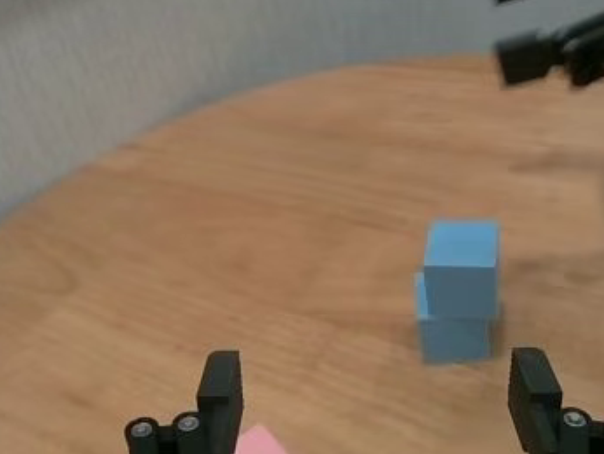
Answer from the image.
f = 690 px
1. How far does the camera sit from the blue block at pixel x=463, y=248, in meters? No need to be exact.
0.29 m.
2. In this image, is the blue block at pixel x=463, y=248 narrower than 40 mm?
Yes.
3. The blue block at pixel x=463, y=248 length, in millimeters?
I'd guess 42 mm.
